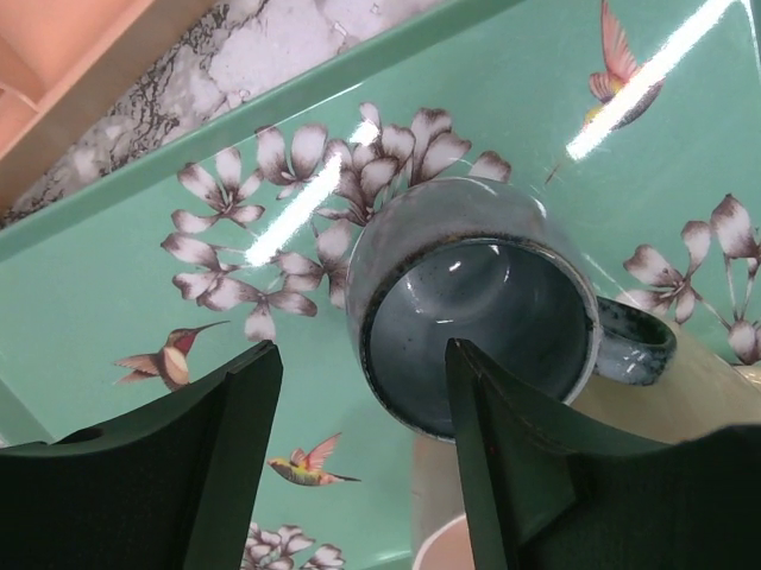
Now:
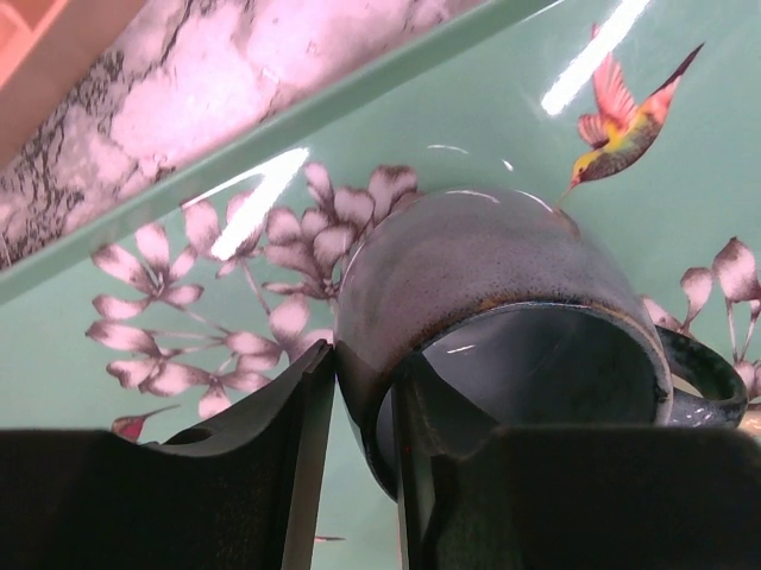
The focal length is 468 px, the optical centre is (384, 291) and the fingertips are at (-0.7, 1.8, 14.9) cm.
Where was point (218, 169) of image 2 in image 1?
[290, 100]
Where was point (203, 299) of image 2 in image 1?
[263, 219]
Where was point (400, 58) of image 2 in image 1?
[439, 14]
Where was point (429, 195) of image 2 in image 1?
[460, 136]
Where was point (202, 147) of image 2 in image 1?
[278, 86]
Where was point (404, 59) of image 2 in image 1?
[443, 16]
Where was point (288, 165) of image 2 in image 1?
[346, 103]
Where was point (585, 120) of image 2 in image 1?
[595, 78]
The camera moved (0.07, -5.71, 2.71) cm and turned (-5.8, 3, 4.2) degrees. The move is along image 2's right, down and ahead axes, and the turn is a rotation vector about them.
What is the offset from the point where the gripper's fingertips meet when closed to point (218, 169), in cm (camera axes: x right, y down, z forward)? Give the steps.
Same point in image 1: (290, 100)
Lens distortion: small
Without the rotation = (290, 100) rotated by (5.8, -3, -4.2) degrees = (243, 48)
Disparity in y = 48 − 169 = -121 px
Pixels from centre = 48 − 291 = -243 px
Depth = (focal length × move down − pixels from centre × move ahead) / disparity = (468 × (-5.71) − (-243) × 2.71) / (-121) = (-2672.28 − (-658.53)) / (-121) = -2013.75 / (-121) = 16.6 cm
Right of the camera = (x − centre x) × depth / focal length = (218 − 384) × 16.6 / 468 = -5.9 cm
Down from the camera = (y − centre y) × depth / focal length = (169 − 291) × 16.6 / 468 = -4.3 cm
From the fingertips = (right, down, depth) − fingertips = (-5.9, -4.3, 16.6) − (-0.7, 1.8, 14.9) = (-5.2, -6.1, 1.7) cm
If I closed now, would that point be between the fingertips? no
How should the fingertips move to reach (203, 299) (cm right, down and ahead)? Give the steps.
Same point in image 1: (263, 219)
Lens distortion: small
Without the rotation = (263, 219) rotated by (5.8, -3, -4.2) degrees = (227, 178)
Disparity in y = 178 − 299 = -121 px
Pixels from centre = 178 − 291 = -113 px
Depth = (focal length × move down − pixels from centre × move ahead) / disparity = (468 × (-5.71) − (-113) × 2.71) / (-121) = (-2672.28 − (-306.23)) / (-121) = -2366.05 / (-121) = 19.6 cm
Right of the camera = (x − centre x) × depth / focal length = (203 − 384) × 19.6 / 468 = -7.6 cm
Down from the camera = (y − centre y) × depth / focal length = (299 − 291) × 19.6 / 468 = 0.3 cm
From the fingertips = (right, down, depth) − fingertips = (-7.6, 0.3, 19.6) − (-0.7, 1.8, 14.9) = (-6.9, -1.5, 4.7) cm
If I closed now, would that point be between the fingertips? no
